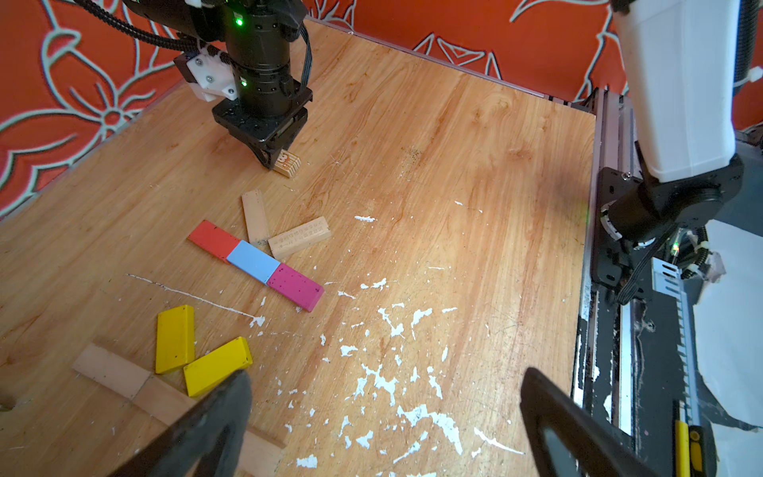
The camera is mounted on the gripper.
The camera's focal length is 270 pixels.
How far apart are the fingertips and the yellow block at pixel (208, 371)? The yellow block at pixel (208, 371) is 10.4 in away.
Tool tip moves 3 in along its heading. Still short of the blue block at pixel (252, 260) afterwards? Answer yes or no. Yes.
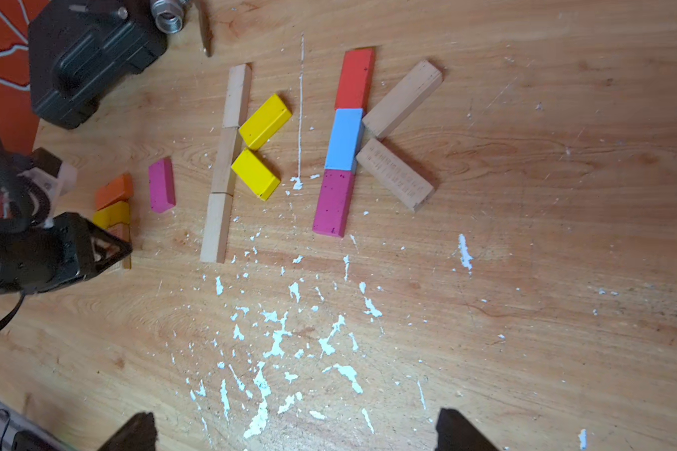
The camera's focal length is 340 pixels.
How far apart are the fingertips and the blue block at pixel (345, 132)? The blue block at pixel (345, 132) is 11.3 in away.
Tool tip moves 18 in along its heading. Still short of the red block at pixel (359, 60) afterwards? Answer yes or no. No.
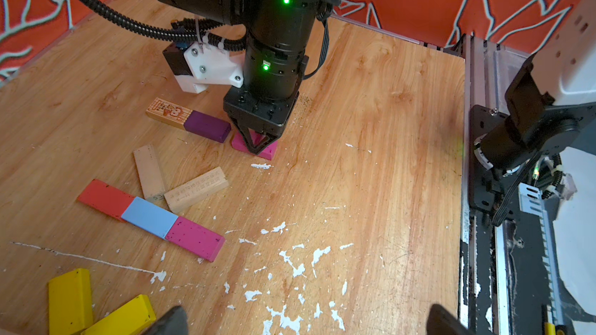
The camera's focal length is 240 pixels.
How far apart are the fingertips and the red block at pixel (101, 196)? The red block at pixel (101, 196) is 12.7 in away.
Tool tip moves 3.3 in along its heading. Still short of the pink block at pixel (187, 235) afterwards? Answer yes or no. Yes.
